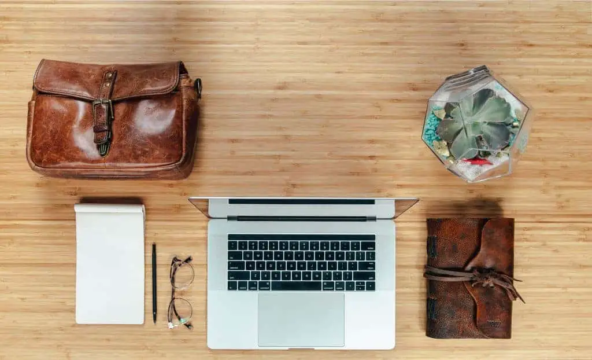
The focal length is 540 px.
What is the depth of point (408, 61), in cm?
102.2
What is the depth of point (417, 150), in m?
1.02
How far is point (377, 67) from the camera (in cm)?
102.3
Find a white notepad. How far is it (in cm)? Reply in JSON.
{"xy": [109, 263], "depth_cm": 100.3}
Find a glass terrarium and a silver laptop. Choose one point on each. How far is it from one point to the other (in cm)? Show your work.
Glass terrarium: at (477, 125), depth ≈ 89.6 cm
Silver laptop: at (301, 272), depth ≈ 100.2 cm
Offset in the image plane ≈ 39.5 cm
Depth offset = 100.2 - 89.6 = 10.6 cm
Distance = √(offset in the image plane² + depth offset²) = √(39.5² + 10.6²) = 40.9 cm
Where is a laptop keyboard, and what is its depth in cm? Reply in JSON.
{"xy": [301, 262], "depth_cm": 100.2}
